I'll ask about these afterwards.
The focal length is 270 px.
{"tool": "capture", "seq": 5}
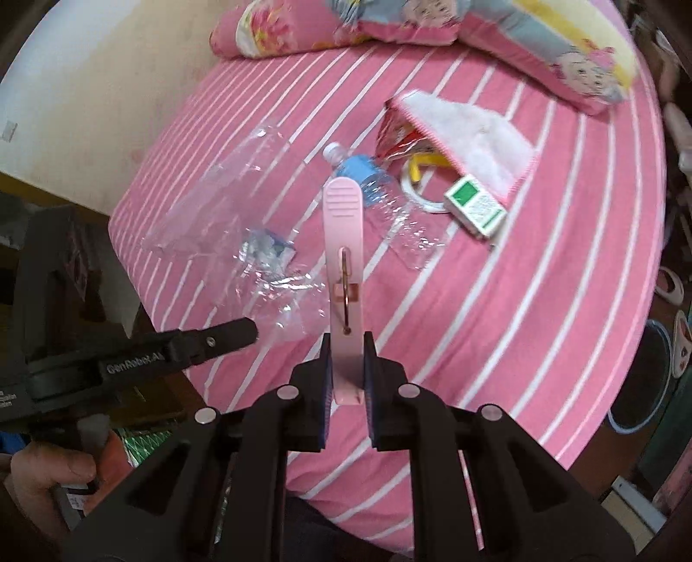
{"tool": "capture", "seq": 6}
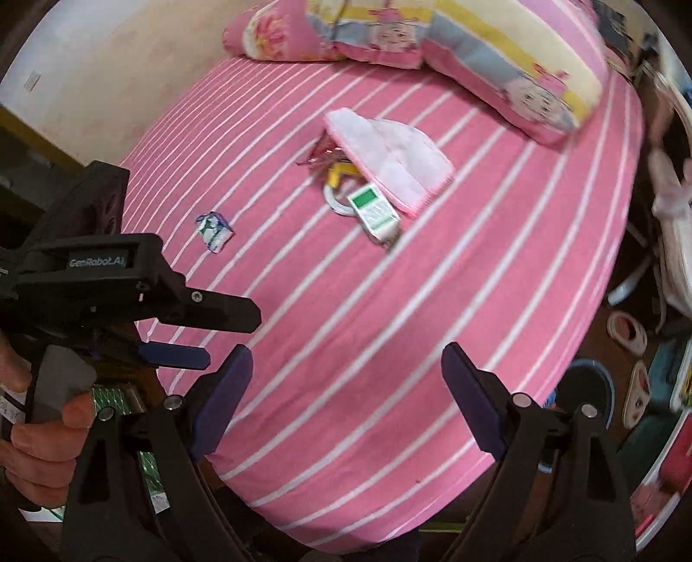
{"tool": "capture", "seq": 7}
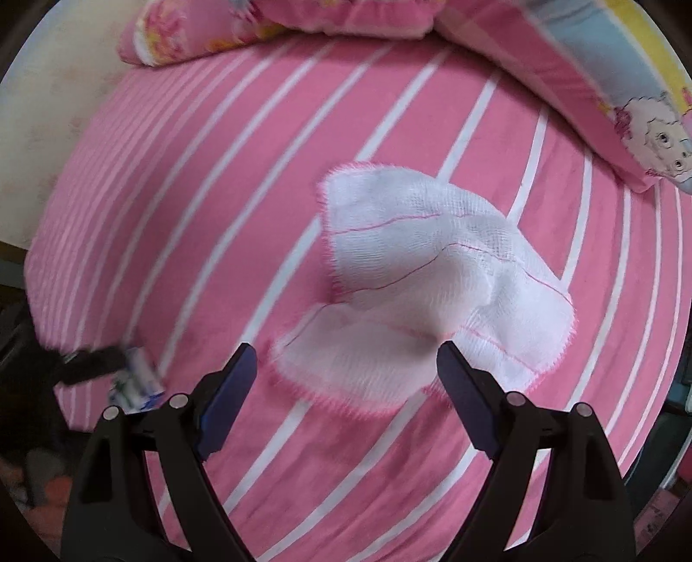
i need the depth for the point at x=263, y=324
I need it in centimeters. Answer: Approximately 19.0 cm.
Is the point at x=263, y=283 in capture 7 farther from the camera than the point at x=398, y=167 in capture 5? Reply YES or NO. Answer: NO.
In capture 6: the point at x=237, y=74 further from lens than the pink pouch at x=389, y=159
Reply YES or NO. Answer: YES.
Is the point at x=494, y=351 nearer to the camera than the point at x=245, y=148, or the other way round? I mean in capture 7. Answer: The point at x=494, y=351.
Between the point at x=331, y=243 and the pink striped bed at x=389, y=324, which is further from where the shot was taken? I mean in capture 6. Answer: The point at x=331, y=243.
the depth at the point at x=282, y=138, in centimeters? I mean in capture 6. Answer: Approximately 47.2 cm.
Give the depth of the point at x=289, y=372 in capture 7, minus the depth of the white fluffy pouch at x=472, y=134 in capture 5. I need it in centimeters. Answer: -8.8 cm.
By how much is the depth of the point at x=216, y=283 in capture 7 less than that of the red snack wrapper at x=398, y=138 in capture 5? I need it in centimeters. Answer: 9.2 cm.
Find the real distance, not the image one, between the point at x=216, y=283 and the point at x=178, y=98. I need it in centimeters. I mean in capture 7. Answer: Approximately 33.3 cm.
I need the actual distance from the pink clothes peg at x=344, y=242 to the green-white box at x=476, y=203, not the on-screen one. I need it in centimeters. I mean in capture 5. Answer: Approximately 22.8 cm.
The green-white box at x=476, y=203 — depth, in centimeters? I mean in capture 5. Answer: Approximately 26.4 cm.
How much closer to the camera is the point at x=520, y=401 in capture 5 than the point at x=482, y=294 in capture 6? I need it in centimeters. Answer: 6.4 cm.
